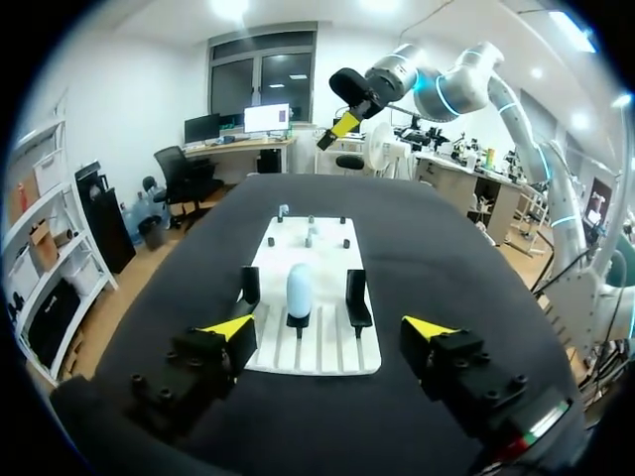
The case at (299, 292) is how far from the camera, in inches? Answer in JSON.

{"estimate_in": 7.4}

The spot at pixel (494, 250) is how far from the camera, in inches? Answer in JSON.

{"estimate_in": 13.7}

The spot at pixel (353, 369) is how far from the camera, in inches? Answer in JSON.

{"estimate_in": 6.3}

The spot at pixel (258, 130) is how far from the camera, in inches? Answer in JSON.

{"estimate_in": 81.4}

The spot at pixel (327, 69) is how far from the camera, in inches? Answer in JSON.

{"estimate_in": 76.4}

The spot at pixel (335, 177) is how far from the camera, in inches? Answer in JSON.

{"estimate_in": 27.6}

